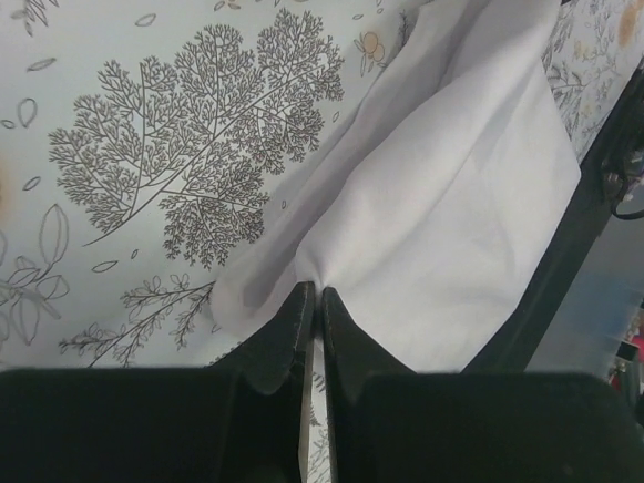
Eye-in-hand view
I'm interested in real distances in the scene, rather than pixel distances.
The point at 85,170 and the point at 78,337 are 6 centimeters apart.
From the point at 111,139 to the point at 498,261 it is 21 centimeters.
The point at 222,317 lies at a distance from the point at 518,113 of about 20 centimeters.
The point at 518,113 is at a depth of 25 centimeters.
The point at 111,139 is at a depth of 15 centimeters.
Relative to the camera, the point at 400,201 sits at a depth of 20 centimeters.
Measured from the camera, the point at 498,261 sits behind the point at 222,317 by 6 centimeters.
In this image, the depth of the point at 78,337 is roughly 16 centimeters.
